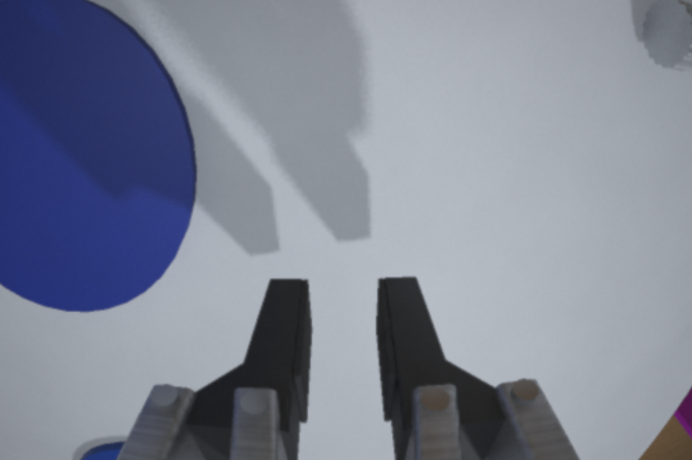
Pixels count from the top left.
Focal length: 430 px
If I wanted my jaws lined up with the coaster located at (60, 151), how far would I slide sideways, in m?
left: 0.066 m
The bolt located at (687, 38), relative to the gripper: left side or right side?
right
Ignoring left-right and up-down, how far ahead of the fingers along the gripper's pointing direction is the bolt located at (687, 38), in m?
0.013 m
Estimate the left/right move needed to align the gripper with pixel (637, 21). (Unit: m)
right: 0.080 m
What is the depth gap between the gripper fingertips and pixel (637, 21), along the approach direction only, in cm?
3.0 cm
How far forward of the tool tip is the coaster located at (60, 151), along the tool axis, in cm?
0.8 cm
